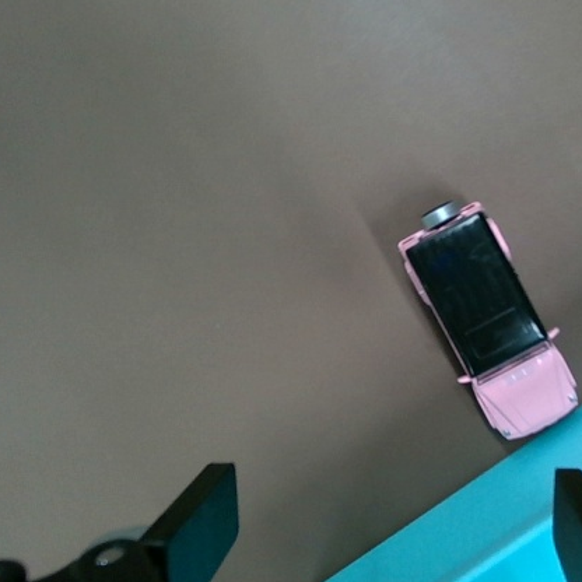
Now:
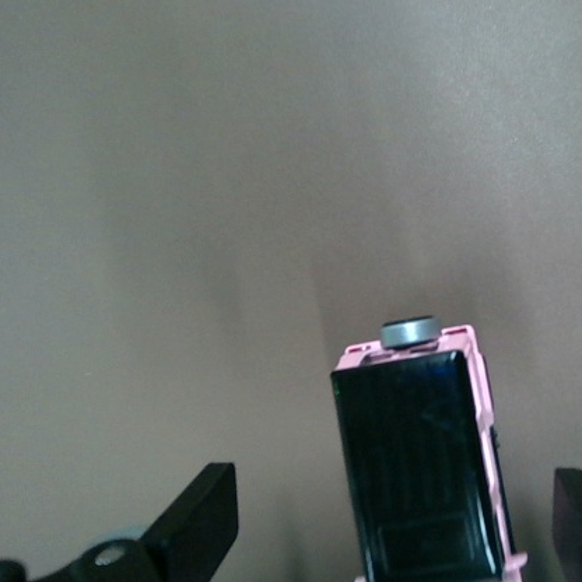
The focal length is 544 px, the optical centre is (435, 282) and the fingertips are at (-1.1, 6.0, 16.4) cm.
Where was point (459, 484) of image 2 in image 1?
[506, 290]
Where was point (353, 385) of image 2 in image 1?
[421, 254]
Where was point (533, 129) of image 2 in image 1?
[475, 55]
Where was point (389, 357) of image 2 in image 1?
[436, 231]
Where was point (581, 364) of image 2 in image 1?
[555, 206]
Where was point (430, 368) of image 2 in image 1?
[465, 228]
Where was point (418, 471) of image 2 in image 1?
[480, 287]
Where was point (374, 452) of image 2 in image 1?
[448, 289]
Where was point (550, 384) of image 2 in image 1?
[539, 226]
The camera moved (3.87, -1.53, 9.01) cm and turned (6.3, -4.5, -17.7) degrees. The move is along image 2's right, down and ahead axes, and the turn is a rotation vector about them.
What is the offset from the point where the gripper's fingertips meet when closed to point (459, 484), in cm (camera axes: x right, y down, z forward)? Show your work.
Same point in image 1: (506, 290)
Lens distortion: small
Without the rotation = (506, 290) rotated by (-6.3, 4.5, 17.7) degrees = (535, 378)
Disparity in y = 378 - 484 = -106 px
Pixels from centre = 378 - 282 = 96 px
Depth = (focal length * move down - pixels from centre * move ahead) / disparity = (544 * (-1.53) - 96 * 9.01) / (-106) = (-832.32 - 864.96) / (-106) = -1697.28 / (-106) = 16.0 cm
Right of the camera = (x - centre x) * depth / focal length = (459 - 435) * 16.0 / 544 = 0.7 cm
Down from the camera = (y - centre y) * depth / focal length = (484 - 282) * 16.0 / 544 = 5.9 cm
From the fingertips = (right, down, depth) - fingertips = (0.7, 5.9, 16.0) - (-1.1, 6.0, 16.4) = (1.8, -0.1, -0.4) cm
Between the fingers? yes
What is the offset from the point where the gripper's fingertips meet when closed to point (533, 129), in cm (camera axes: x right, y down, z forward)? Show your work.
Same point in image 1: (475, 55)
Lens distortion: small
Without the rotation = (475, 55) rotated by (-6.3, 4.5, 17.7) degrees = (572, 148)
Disparity in x = 572 - 533 = 39 px
Pixels from centre = 572 - 435 = 137 px
Depth = (focal length * move right - pixels from centre * move ahead) / disparity = (544 * 3.87 - 137 * 9.01) / 39 = (2105.28 - 1234.37) / 39 = 870.91 / 39 = 22.3 cm
Right of the camera = (x - centre x) * depth / focal length = (533 - 435) * 22.3 / 544 = 4.0 cm
Down from the camera = (y - centre y) * depth / focal length = (129 - 282) * 22.3 / 544 = -6.3 cm
From the fingertips = (right, down, depth) - fingertips = (4.0, -6.3, 22.3) - (-1.1, 6.0, 16.4) = (5.1, -12.3, 5.9) cm
Between the fingers? no
